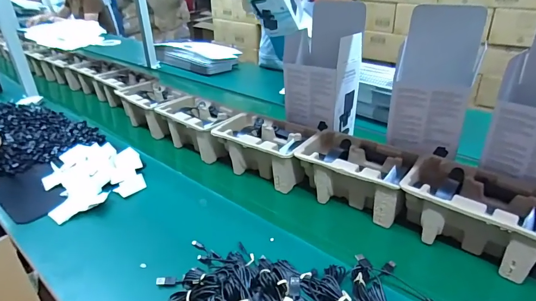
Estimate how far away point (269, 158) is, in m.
0.80
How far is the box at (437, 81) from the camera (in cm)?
75.8
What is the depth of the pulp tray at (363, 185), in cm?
74.4
